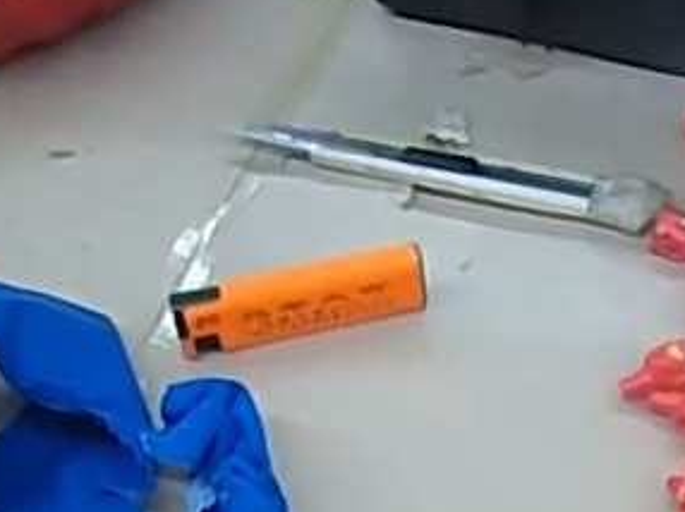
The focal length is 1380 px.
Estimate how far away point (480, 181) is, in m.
0.49
